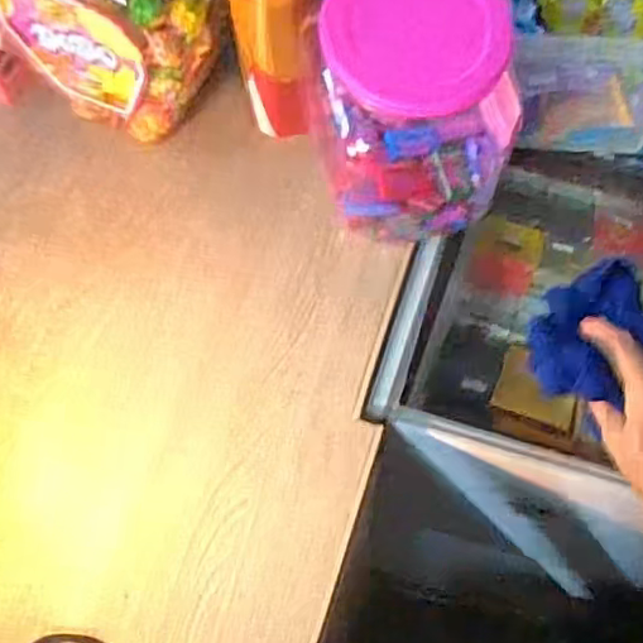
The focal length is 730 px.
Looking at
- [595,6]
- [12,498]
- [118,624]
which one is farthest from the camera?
[595,6]

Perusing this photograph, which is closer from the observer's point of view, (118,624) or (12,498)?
(118,624)

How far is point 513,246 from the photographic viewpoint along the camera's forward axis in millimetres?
733

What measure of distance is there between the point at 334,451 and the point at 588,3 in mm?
427

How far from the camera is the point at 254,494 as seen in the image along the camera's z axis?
0.521 m

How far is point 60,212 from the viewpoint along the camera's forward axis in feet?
2.130

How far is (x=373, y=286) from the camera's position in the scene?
59.0 centimetres

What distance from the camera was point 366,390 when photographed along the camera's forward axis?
0.553 metres

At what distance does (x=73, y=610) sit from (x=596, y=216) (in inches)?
26.56

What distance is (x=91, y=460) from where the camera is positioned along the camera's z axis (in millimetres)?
540

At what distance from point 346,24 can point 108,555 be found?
380 millimetres

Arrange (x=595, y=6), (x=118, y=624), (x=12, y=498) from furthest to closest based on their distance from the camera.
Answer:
(x=595, y=6) > (x=12, y=498) > (x=118, y=624)

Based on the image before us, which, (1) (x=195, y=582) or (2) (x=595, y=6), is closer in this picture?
(1) (x=195, y=582)

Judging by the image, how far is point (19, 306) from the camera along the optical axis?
0.607 metres

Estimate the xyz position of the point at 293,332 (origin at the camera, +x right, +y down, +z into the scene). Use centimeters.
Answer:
(-2.1, 1.4, 58.1)

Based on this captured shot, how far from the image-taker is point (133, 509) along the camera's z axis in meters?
0.519

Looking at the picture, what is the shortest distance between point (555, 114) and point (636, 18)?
104 millimetres

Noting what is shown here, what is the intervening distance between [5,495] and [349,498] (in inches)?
9.86

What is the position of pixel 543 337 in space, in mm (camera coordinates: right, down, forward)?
(168, 16, 549)

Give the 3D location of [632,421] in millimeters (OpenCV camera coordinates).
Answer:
(215, 71, 488)

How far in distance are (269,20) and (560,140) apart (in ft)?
0.820

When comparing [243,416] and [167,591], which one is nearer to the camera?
[167,591]

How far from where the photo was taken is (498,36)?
18.72 inches
